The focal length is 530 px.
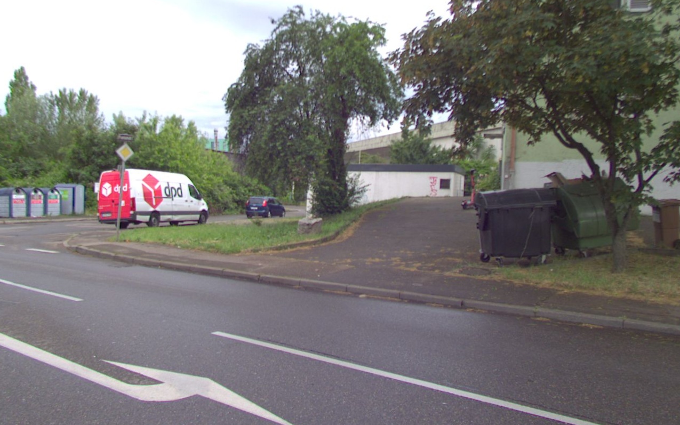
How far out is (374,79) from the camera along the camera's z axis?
16.1m

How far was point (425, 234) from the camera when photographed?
14161 millimetres

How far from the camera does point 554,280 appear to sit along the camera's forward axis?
9.23m

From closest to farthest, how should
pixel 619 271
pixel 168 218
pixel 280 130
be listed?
pixel 619 271 → pixel 280 130 → pixel 168 218

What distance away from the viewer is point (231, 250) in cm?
1285

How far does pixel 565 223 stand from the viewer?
34.9 feet

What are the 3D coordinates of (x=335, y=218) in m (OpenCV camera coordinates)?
(-0.19, 0.19, 17.93)

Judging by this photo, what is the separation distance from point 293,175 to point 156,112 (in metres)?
25.7

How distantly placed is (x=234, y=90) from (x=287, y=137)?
10.1 feet

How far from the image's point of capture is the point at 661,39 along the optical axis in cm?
689

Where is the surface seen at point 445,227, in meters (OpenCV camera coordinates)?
(2.78, 0.40, 14.70)

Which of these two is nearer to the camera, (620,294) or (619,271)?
(620,294)

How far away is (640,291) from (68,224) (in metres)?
26.7

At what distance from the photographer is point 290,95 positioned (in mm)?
16847

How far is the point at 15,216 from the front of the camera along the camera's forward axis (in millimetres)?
27684

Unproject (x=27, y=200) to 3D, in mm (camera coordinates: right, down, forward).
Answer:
(-17575, -652, 28341)

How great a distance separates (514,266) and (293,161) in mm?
7561

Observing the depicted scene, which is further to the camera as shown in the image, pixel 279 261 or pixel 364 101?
pixel 364 101

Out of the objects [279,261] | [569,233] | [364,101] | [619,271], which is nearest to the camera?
[619,271]

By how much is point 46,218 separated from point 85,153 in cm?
863

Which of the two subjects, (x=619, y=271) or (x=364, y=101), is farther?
(x=364, y=101)

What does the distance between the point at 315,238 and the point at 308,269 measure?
3031mm

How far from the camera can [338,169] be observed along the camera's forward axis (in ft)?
61.7
